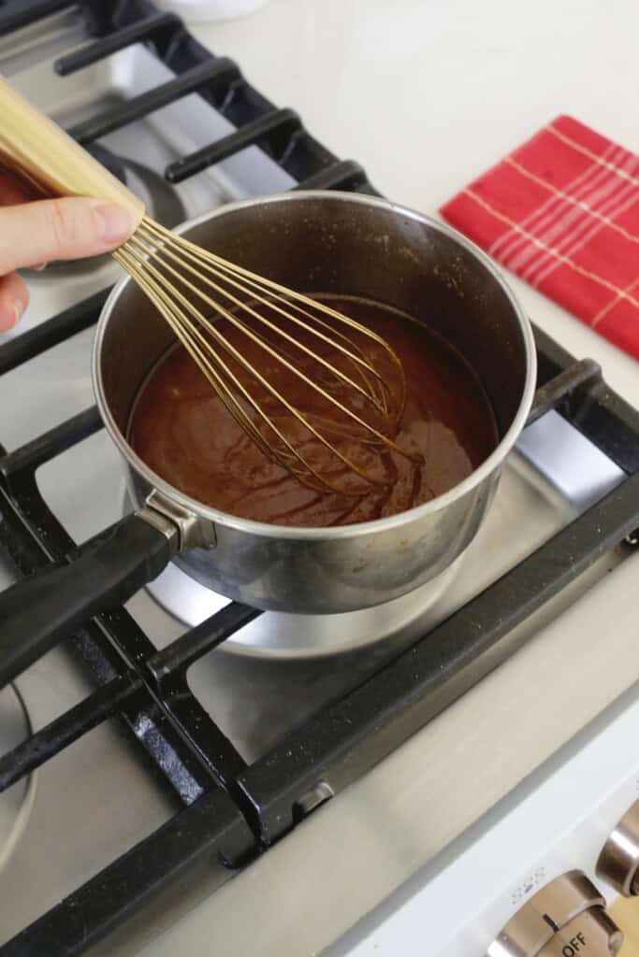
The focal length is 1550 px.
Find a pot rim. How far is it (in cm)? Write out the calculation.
Position in the image: (353, 526)
Edge pixels: (104, 420), (532, 362)
Span in pixels = √((532 − 104)² + (420 − 362)²) = 432 px
Physical span ≈ 16.5 cm
Depth = focal length × physical span ÷ span in pixels = 1550 × 16.5 ÷ 432 = 59.2 cm
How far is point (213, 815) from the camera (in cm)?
59.3
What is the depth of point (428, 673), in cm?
62.4
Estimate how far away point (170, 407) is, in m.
0.70
